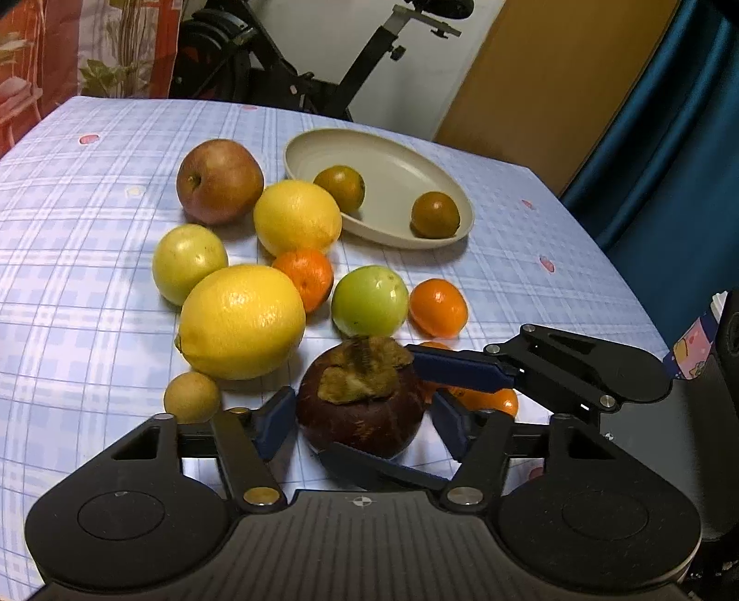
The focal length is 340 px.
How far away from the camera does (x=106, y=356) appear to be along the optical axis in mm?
152

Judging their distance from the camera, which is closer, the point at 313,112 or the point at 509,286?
the point at 509,286

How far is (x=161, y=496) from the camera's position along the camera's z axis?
0.174ft

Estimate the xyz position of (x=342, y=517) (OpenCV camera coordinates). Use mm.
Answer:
(-4, 37, 55)

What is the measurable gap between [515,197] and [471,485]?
0.517 m

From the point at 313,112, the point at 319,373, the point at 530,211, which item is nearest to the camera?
the point at 319,373

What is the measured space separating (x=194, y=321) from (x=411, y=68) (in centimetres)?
127.9

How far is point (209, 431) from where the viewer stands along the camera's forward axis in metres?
0.092

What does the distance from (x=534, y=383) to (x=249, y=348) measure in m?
0.128

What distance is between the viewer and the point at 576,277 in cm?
38.9

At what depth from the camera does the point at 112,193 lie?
8.73 inches

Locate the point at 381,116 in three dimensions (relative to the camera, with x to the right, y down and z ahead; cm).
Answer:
(7.0, -75.0, 117.6)

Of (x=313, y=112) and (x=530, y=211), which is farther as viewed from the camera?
(x=313, y=112)

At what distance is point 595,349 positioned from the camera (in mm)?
140

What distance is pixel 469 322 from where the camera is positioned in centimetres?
26.2

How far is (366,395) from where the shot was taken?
0.415 ft

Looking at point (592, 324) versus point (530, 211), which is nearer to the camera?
point (592, 324)

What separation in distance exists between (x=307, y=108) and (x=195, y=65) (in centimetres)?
44.5

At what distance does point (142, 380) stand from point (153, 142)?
26.9 cm

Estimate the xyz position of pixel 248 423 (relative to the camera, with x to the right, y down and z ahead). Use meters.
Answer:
(-0.037, 0.036, 0.104)

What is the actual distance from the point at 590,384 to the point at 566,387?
12mm

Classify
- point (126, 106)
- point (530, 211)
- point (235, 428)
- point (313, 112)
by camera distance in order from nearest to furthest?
1. point (235, 428)
2. point (126, 106)
3. point (530, 211)
4. point (313, 112)

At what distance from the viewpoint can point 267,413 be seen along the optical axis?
11.4 cm
